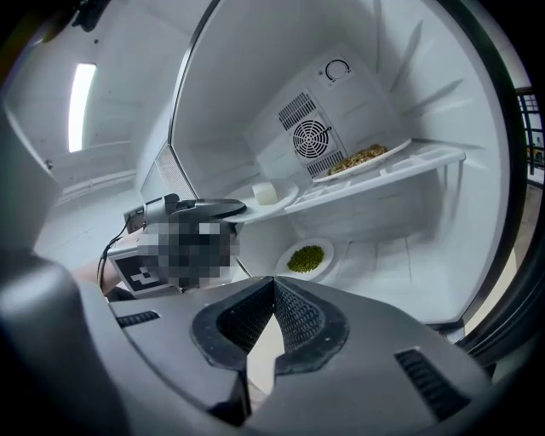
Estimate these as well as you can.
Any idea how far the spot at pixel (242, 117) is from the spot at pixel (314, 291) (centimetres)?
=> 35.4 cm
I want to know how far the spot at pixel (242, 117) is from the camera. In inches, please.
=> 10.2 in
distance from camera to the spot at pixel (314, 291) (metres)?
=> 0.078 m
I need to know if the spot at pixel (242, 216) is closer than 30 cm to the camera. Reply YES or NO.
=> YES
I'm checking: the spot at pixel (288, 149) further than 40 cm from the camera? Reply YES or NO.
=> NO
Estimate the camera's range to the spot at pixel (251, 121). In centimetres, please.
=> 29.3 cm
